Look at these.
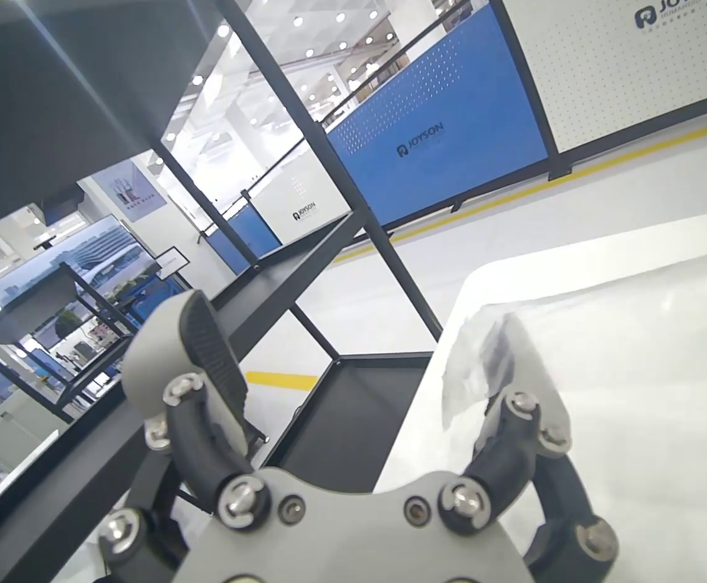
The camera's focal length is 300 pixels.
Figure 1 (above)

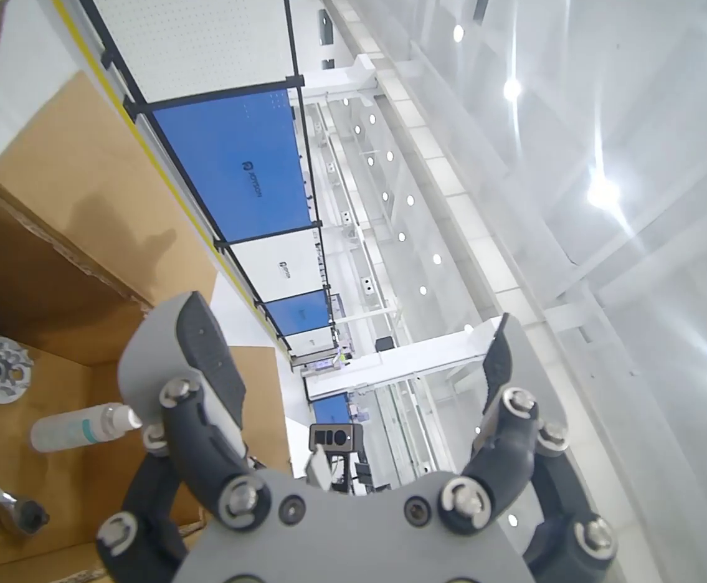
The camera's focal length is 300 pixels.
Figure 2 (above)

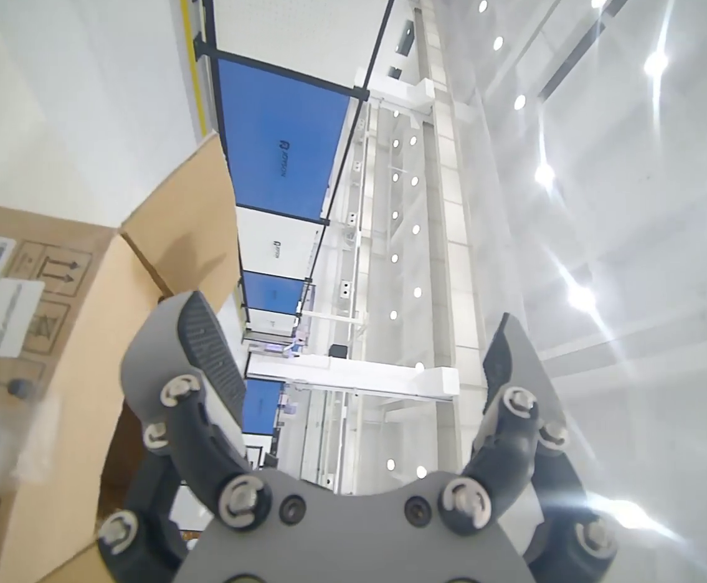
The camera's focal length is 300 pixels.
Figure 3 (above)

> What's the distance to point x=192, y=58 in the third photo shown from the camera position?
roughly 191 cm
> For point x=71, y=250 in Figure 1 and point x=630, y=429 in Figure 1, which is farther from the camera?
point x=71, y=250 in Figure 1
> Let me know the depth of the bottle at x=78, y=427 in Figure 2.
roughly 29 cm
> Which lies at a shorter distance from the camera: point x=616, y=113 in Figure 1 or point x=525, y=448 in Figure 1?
point x=525, y=448 in Figure 1
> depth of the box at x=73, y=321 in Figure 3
roughly 18 cm
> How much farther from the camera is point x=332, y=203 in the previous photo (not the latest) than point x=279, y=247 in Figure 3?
387 cm
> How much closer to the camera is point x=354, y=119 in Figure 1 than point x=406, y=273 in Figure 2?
500 cm
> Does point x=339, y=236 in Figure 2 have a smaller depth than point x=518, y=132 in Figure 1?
no
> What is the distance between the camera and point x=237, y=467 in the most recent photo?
roughly 7 cm
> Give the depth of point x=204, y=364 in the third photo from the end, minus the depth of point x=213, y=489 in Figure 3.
3 cm
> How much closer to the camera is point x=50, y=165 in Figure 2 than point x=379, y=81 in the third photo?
688 cm
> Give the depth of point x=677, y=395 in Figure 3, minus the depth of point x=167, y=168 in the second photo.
51 cm
